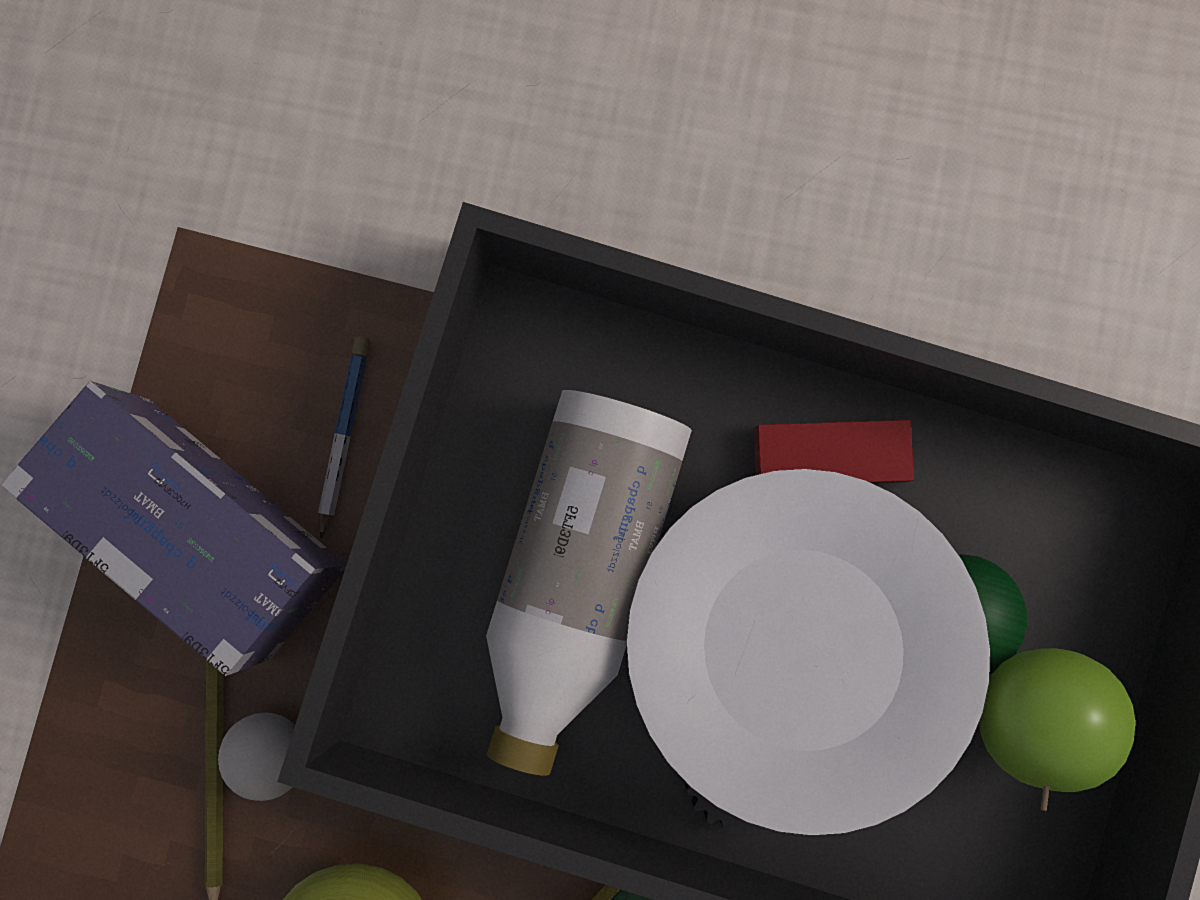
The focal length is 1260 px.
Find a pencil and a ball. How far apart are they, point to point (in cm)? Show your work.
Pencil: at (343, 431), depth ~ 60.8 cm
Ball: at (256, 756), depth ~ 56.6 cm
Offset across the image ~ 15.0 cm
Depth offset = 60.8 - 56.6 = 4.2 cm
Total distance = sqrt(offset across the image**2 + depth offset**2) = sqrt(15.0**2 + 4.2**2) = 15.6 cm
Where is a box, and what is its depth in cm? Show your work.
Pixel: (174, 527)
Opposite edges: (52, 424), (295, 627)
Apparent size = sqrt((295 - 52)**2 + (627 - 424)**2) = 317 px
Actual size ~ 13.9 cm
Depth = focal length * actual size / apparent size = 1260 * 13.9 / 317 = 55.2 cm
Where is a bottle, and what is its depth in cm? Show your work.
Pixel: (577, 568)
Opposite edges: (517, 769), (628, 404)
Apparent size = sqrt((628 - 517)**2 + (769 - 404)**2) = 382 px
Actual size ~ 16.8 cm
Depth = focal length * actual size / apparent size = 1260 * 16.8 / 382 = 55.4 cm
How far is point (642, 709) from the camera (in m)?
0.539
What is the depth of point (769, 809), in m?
0.530
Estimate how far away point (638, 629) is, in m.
0.548
